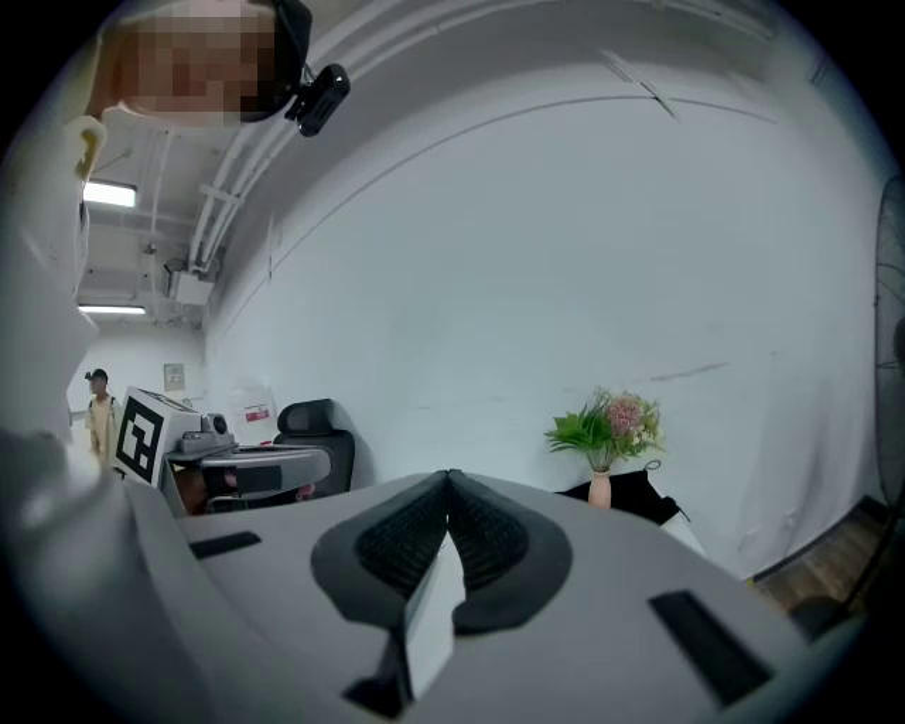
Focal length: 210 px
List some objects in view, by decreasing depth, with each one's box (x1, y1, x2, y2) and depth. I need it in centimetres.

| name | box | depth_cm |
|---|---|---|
| black office chair | [274, 399, 355, 499] | 87.8 |
| pink flower vase | [588, 471, 611, 509] | 40.0 |

